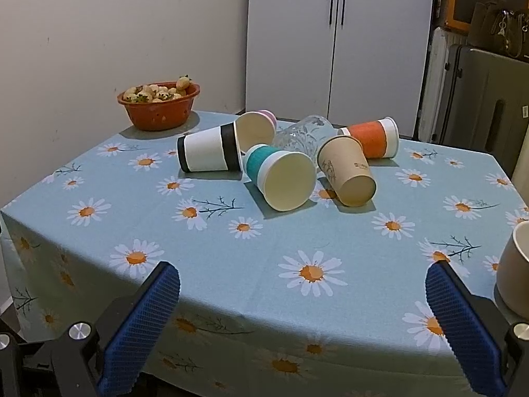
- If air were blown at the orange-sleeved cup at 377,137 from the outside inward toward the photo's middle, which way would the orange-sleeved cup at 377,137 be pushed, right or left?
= left
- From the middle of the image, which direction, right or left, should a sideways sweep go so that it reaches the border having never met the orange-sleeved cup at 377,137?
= left
